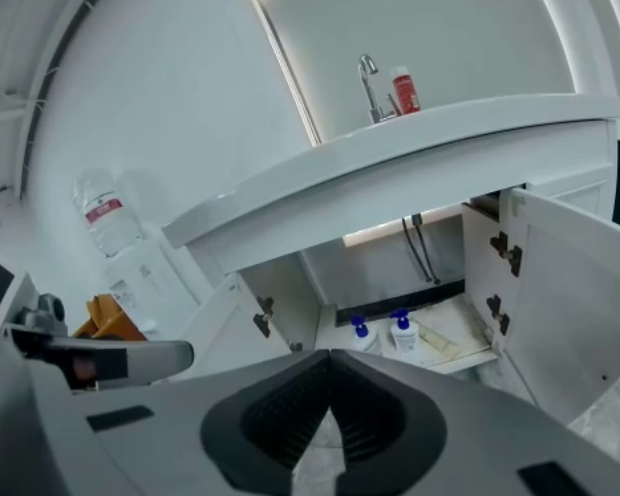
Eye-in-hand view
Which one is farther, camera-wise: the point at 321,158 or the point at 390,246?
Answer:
the point at 390,246
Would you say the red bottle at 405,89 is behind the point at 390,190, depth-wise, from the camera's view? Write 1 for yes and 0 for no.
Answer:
1
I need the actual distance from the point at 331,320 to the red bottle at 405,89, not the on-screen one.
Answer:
around 88 cm
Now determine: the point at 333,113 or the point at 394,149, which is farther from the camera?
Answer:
the point at 333,113
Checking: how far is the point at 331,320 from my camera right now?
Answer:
around 80 cm
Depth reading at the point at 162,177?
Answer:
around 86 cm
